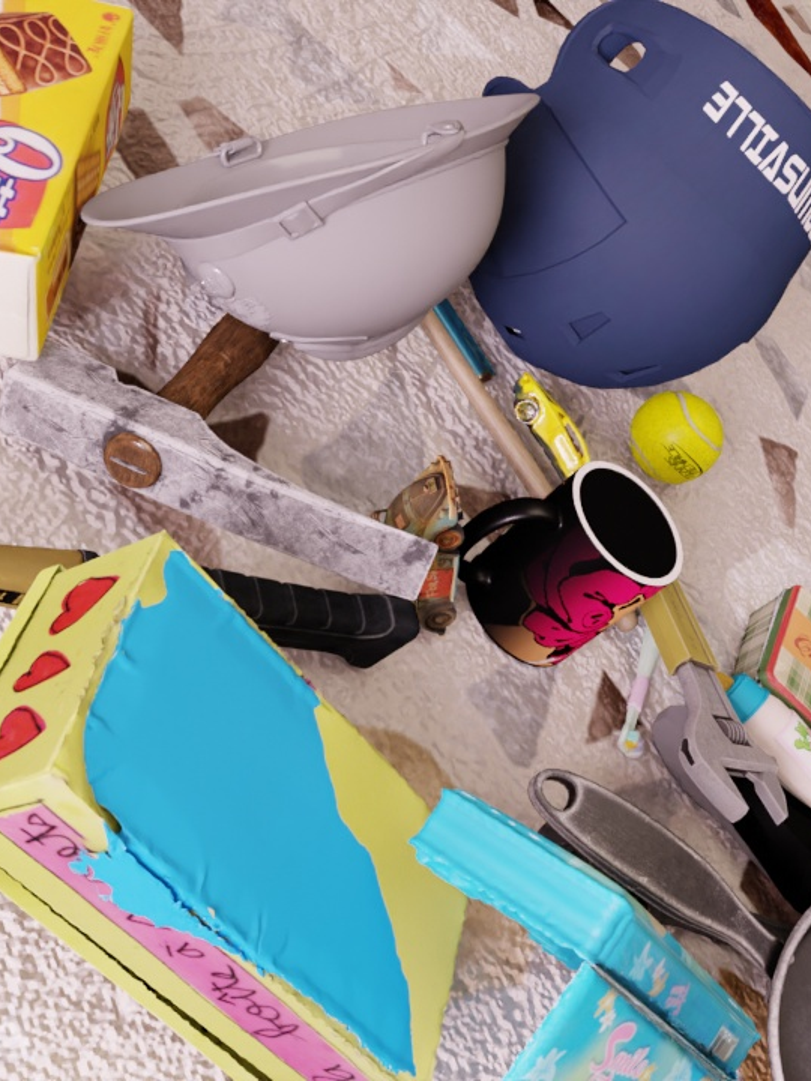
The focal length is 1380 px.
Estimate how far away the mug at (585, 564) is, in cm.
78.7
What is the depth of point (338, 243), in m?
0.666
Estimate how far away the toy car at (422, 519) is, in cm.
73.6
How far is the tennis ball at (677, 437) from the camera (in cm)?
98.0
